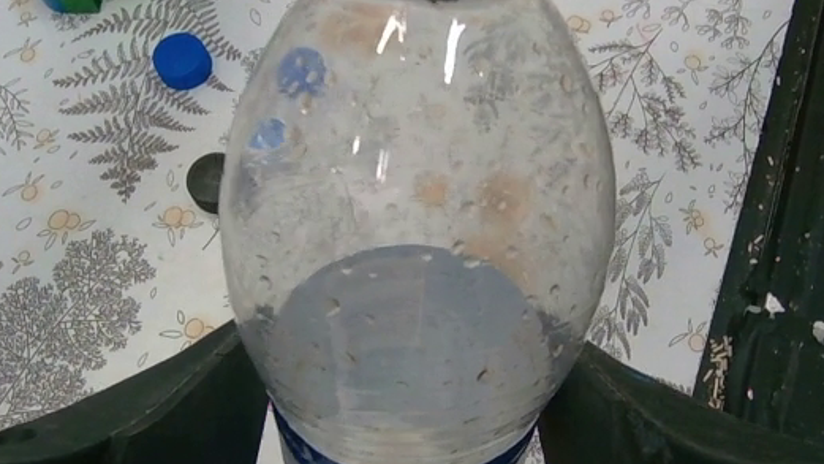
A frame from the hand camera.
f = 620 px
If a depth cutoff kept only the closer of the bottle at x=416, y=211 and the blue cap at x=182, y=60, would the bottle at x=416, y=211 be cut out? no
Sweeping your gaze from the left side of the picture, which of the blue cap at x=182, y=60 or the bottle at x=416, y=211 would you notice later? the bottle
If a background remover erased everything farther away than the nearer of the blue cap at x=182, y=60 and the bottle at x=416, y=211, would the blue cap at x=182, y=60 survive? no
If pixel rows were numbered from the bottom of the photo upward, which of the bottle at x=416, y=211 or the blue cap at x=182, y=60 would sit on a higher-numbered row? the blue cap
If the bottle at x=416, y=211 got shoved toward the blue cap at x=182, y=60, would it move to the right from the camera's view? no
